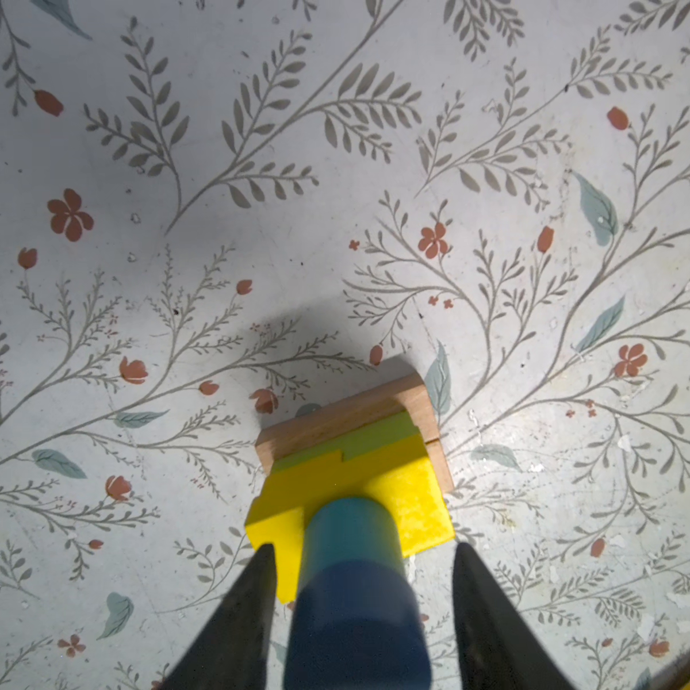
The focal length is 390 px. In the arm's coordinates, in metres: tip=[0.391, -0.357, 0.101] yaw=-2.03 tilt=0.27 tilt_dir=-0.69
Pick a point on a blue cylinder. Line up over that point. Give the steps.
Blue cylinder: pixel (357, 633)
Spot straight below the gripper: (360, 570)
Gap right in the image ~ -0.002 m
Gap up in the image ~ 0.001 m
Image right, in the arm's axes = (cos(yaw), sin(yaw)) = (cos(-2.03), sin(-2.03)) = (-0.443, -0.896)
Image up, in the arm's axes = (-sin(yaw), cos(yaw)) = (0.896, -0.443)
Move = gap right * image right + gap up * image up = -0.002 * (-0.443, -0.896) + 0.001 * (0.896, -0.443) = (0.002, 0.001) m
Target = tip + move = (0.391, -0.357) + (0.002, 0.001) = (0.393, -0.356) m
Distance to move = sqrt(0.002**2 + 0.001**2) = 0.002 m
Lined up before the move (within 0.02 m)? 0.002 < 0.02, so yes
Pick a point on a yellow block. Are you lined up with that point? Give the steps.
Yellow block: pixel (387, 475)
Spot straight below the gripper: (360, 570)
Gap right in the image ~ 0.010 m
Gap up in the image ~ 0.009 m
Image right, in the arm's axes = (cos(yaw), sin(yaw)) = (cos(-2.03), sin(-2.03)) = (-0.443, -0.896)
Image up, in the arm's axes = (-sin(yaw), cos(yaw)) = (0.896, -0.443)
Move = gap right * image right + gap up * image up = 0.010 * (-0.443, -0.896) + 0.009 * (0.896, -0.443) = (0.004, -0.013) m
Target = tip + move = (0.391, -0.357) + (0.004, -0.013) = (0.395, -0.370) m
Distance to move = sqrt(0.004**2 + (-0.013)**2) = 0.014 m
Lined up (within 0.02 m)? 0.014 < 0.02, so yes
